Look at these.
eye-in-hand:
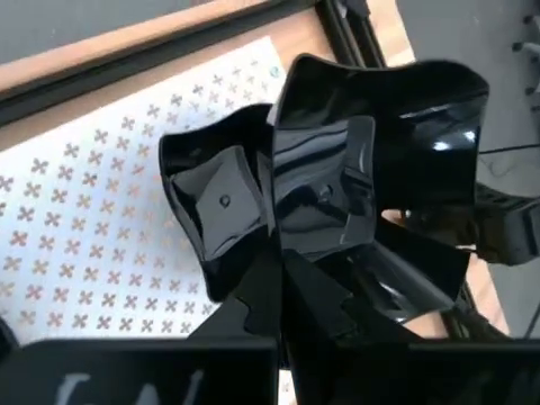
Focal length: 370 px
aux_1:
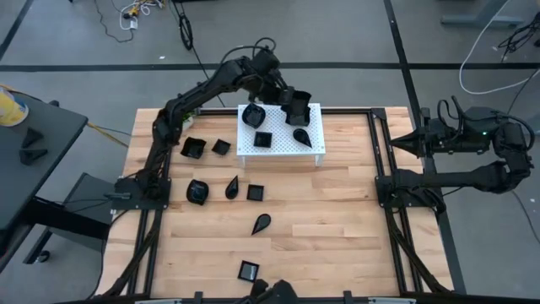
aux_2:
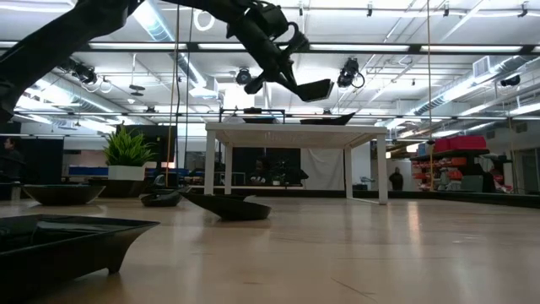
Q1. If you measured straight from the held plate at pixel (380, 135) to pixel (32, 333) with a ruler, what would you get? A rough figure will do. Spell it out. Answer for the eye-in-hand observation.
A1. seven inches

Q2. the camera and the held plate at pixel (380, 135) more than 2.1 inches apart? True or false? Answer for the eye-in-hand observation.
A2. true

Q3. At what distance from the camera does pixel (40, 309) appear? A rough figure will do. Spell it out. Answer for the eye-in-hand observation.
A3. six inches

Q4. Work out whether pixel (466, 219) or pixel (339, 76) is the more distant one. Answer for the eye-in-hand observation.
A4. pixel (466, 219)

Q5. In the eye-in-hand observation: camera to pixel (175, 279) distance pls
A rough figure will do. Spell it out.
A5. eight inches

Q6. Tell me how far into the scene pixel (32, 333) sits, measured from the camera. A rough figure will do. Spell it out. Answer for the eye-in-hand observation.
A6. six inches

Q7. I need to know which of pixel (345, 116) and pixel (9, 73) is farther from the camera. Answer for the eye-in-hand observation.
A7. pixel (9, 73)

